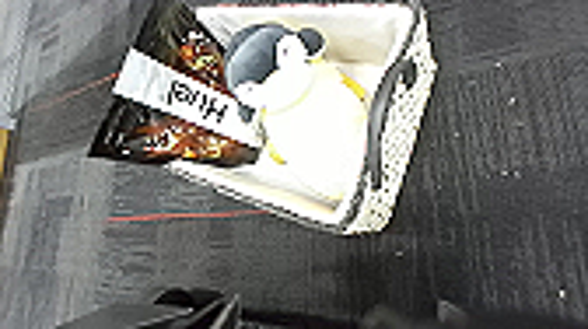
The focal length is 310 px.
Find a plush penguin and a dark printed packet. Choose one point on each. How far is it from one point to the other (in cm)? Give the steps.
Plush penguin: at (292, 89), depth ≈ 37.6 cm
Dark printed packet: at (145, 134), depth ≈ 45.3 cm
Difference in the image plane ≈ 22.2 cm
Depth difference = 45.3 - 37.6 = 7.7 cm
Distance = √(difference in the image plane² + depth difference²) = √(22.2² + 7.7²) = 23.5 cm
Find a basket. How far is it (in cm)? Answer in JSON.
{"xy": [372, 64], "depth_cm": 51.0}
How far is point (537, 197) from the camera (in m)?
0.385
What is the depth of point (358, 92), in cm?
47.9
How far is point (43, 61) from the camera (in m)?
1.257
